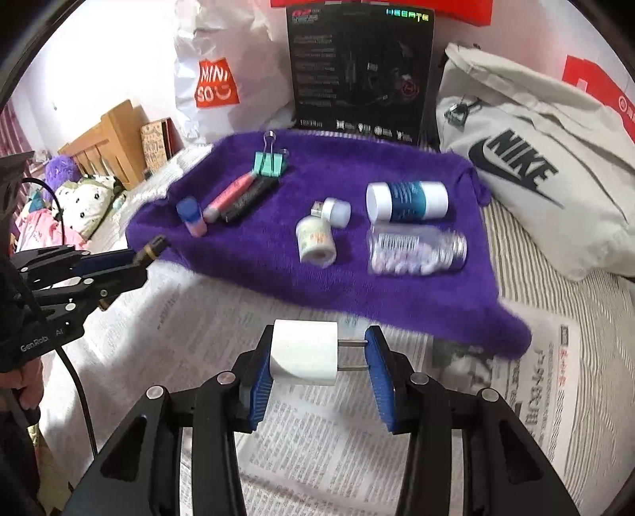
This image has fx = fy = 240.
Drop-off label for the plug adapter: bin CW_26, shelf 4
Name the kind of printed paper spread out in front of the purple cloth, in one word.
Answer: Newspaper
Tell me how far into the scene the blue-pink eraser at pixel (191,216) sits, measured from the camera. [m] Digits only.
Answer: 0.21
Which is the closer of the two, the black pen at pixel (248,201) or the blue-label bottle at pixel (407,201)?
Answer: blue-label bottle
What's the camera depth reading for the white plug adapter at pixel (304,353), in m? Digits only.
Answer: 0.10
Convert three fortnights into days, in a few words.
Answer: Forty-two days
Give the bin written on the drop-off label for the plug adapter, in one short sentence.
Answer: The bin is CW_26.
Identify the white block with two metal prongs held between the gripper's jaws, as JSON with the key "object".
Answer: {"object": "plug adapter"}
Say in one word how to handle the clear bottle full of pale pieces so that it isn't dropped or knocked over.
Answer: Carefully
